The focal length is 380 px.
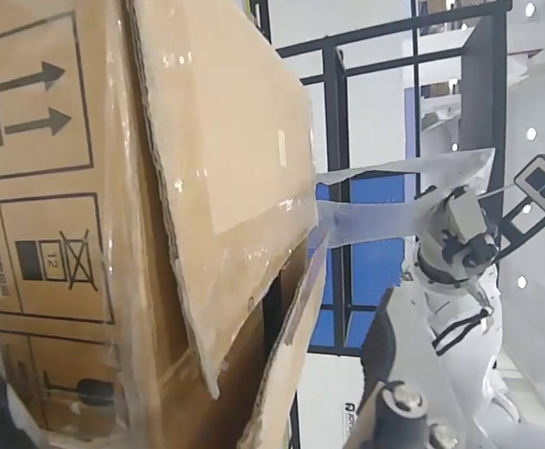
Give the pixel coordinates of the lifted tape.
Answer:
(371, 223)

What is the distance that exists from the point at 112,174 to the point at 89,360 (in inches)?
2.01

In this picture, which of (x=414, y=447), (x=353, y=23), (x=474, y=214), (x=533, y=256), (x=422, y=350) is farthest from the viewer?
(x=533, y=256)

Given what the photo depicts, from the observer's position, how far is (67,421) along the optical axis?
0.311ft

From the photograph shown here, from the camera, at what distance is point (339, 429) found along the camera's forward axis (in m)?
3.241

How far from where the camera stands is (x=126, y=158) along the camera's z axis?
0.278ft

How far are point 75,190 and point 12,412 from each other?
5.3cm

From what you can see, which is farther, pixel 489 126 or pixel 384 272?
pixel 384 272

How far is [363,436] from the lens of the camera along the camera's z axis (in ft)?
0.248

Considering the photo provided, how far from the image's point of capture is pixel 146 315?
88 mm

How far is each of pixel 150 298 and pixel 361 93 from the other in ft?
9.818

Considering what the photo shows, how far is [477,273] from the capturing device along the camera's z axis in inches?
15.12

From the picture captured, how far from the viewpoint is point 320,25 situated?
9.528ft

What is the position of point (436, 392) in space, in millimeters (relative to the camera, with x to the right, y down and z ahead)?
(38, 38, 89)

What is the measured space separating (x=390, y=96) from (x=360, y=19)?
1.846 feet

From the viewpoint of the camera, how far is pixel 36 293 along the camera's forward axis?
9.2 centimetres

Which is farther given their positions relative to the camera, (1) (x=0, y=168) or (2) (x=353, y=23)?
(2) (x=353, y=23)

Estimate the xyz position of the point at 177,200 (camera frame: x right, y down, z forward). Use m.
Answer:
(-0.024, -0.006, 0.097)
